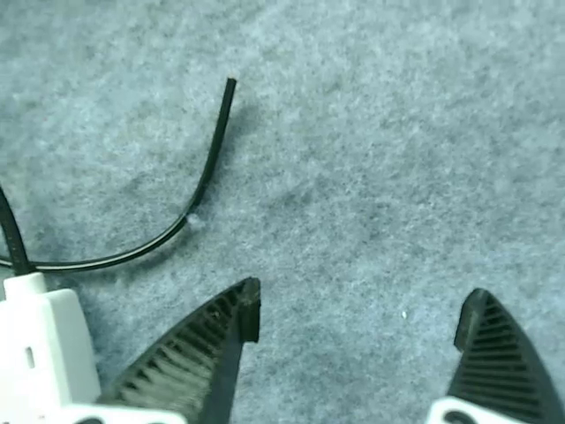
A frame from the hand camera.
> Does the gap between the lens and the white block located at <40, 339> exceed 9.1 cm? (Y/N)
Y
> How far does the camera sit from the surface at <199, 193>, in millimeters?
141 mm
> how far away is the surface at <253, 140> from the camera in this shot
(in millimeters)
141 mm
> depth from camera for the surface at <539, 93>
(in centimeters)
13.4 cm
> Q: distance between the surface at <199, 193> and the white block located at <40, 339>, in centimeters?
6.7 cm
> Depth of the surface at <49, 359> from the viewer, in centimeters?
12.4 cm
